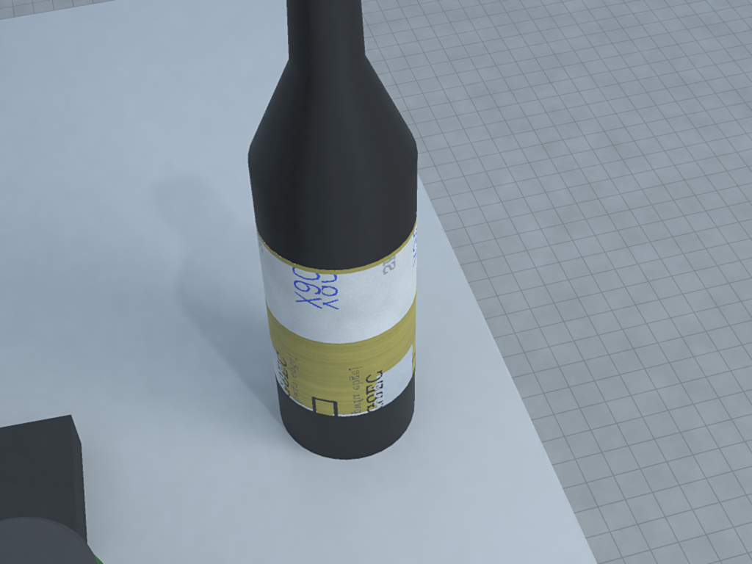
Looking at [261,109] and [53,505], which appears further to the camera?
[261,109]

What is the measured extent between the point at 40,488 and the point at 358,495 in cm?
16.3

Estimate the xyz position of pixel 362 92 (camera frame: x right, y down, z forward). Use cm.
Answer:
(-0.6, -7.8, 48.2)

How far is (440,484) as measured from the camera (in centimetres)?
62.3

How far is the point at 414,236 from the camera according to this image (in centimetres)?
54.7

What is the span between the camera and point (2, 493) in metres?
0.590

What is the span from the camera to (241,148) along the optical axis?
2.655 ft

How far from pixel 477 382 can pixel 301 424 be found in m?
0.109

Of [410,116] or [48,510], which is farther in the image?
[410,116]

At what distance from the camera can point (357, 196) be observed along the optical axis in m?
0.496

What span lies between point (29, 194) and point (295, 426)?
0.277 metres

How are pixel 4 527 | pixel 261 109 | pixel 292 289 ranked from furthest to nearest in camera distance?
pixel 261 109, pixel 292 289, pixel 4 527

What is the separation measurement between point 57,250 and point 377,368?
0.881 feet

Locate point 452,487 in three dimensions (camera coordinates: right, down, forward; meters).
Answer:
(0.041, 0.109, 0.621)

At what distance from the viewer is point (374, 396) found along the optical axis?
59.9 centimetres

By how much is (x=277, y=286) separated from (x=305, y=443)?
12.1cm

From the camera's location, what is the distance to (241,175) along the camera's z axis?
2.593 feet

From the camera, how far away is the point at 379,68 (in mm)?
2015

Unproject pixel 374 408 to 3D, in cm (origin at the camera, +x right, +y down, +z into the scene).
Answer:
(-0.1, 6.6, 60.6)

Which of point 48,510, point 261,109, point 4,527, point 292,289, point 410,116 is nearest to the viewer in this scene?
point 4,527

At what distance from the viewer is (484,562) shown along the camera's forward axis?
59.1 cm

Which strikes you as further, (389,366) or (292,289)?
(389,366)

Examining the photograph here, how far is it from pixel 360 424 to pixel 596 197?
1.243 meters
